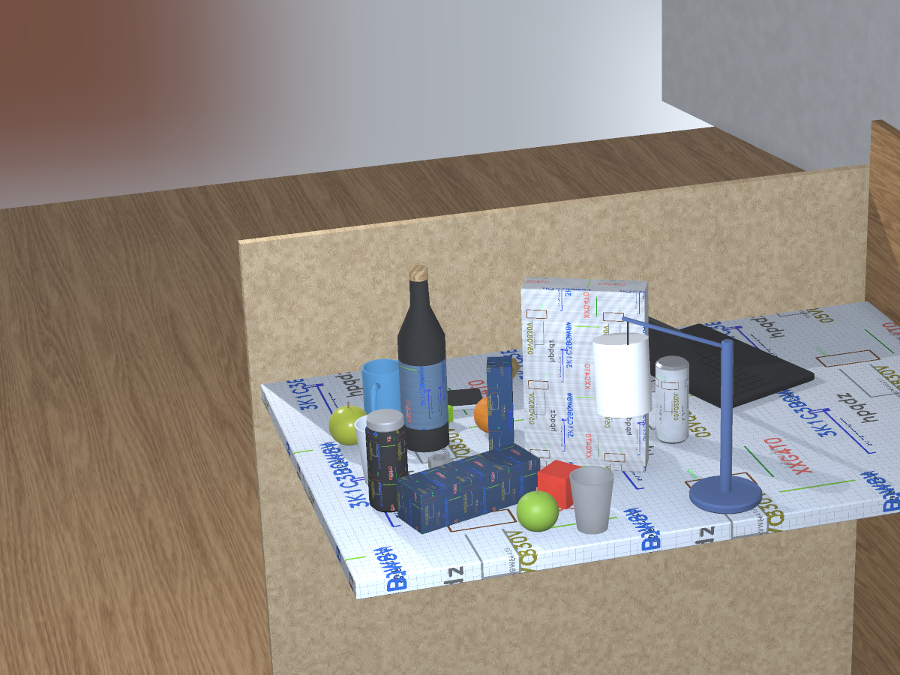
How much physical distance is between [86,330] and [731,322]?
3093 mm

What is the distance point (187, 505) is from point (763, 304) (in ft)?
6.451

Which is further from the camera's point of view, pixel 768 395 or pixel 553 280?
pixel 768 395

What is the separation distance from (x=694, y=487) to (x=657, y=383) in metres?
0.223

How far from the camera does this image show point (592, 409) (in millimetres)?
3422

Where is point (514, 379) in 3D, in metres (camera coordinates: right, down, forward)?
(0.110, 0.073, 3.802)

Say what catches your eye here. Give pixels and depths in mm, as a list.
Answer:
- cup (592, 498): 3229 mm
- box (499, 401): 3397 mm

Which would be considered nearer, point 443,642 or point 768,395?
point 768,395

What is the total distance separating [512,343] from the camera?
3.973 metres

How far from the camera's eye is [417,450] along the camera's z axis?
354.5 cm

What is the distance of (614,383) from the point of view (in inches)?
127.42

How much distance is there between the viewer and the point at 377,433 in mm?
3300

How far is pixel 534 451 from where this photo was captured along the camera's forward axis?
3468mm

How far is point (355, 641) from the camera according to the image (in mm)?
4111

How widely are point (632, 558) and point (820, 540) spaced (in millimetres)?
387

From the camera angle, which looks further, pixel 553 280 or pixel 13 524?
pixel 13 524

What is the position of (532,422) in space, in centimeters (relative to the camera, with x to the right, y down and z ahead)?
(12.9, 13.3, 345.0)

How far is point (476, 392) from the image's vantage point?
12.259 ft
